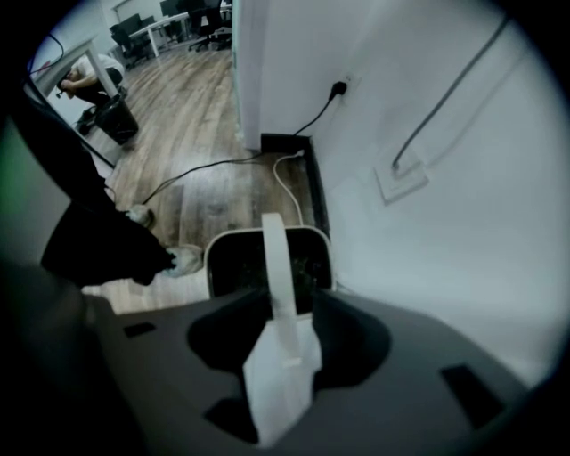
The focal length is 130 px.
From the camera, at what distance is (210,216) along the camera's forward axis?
46.1cm

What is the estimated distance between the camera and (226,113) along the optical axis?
58.3cm

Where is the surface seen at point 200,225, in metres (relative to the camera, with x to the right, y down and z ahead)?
(-0.317, 0.004, 0.448)

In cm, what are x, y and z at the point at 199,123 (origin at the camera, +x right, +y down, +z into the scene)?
(-46.9, -54.5, 54.3)

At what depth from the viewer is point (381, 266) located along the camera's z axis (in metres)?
0.22

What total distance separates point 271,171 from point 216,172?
22.8cm

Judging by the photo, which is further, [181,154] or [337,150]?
[181,154]

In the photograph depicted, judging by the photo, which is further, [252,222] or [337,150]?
[252,222]

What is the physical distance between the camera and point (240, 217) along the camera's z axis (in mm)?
479

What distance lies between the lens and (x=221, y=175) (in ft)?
1.65

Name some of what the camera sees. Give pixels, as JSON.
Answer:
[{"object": "white cable", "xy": [281, 183]}, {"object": "wall socket", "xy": [348, 84]}]

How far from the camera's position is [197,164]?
494 millimetres

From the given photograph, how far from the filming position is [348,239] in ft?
1.09

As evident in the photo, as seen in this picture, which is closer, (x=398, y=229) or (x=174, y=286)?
(x=398, y=229)

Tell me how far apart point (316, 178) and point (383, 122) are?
0.31 metres

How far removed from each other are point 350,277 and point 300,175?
436mm

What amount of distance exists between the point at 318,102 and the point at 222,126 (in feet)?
1.61

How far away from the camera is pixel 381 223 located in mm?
224
